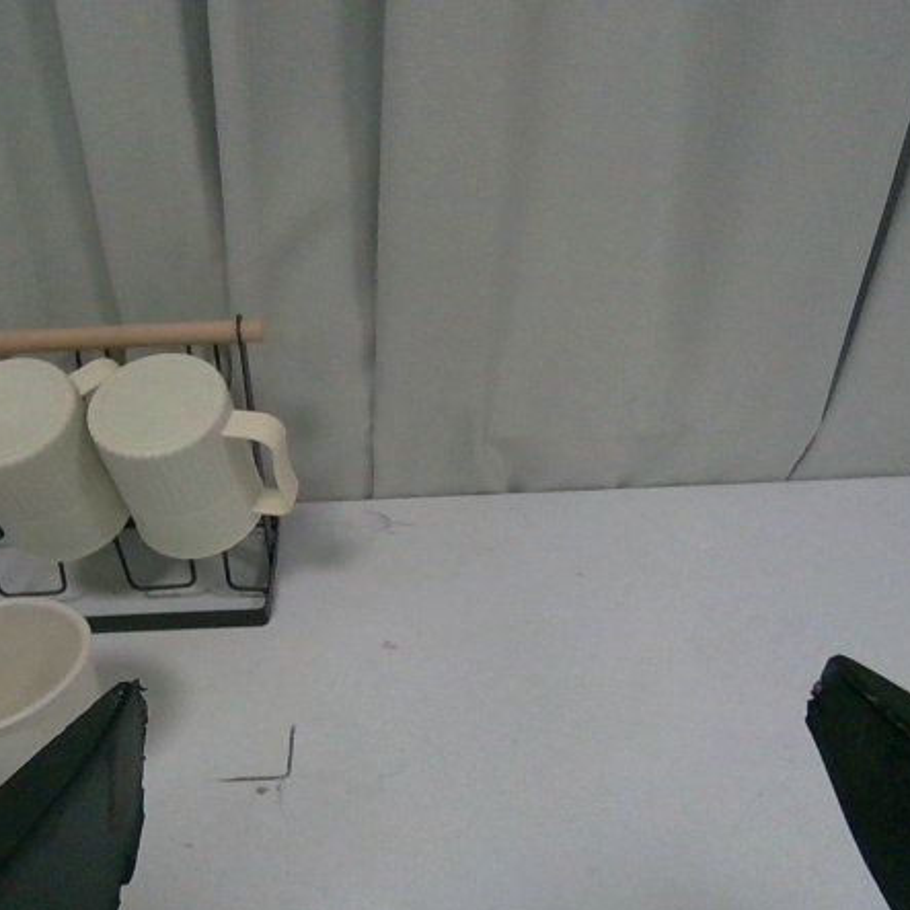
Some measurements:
Edge to edge, how wide is the cup at <169, 432>? Roughly 86 mm.
What is the distance between the camera and the rack at <206, 594>? Roughly 535 mm.
What's the as-the-crow-flies distance from the rack at <206, 594> to the cup at <169, 432>? Roughly 152 mm.
